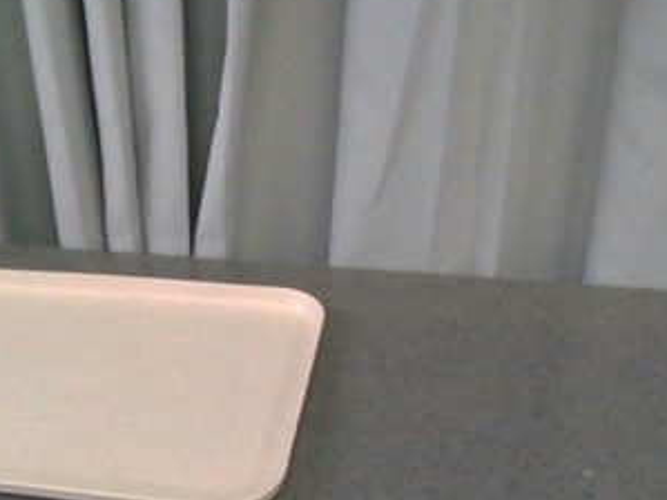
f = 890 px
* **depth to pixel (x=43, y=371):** 22 inches
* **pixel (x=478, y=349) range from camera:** 23 inches
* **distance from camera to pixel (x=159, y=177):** 27 inches
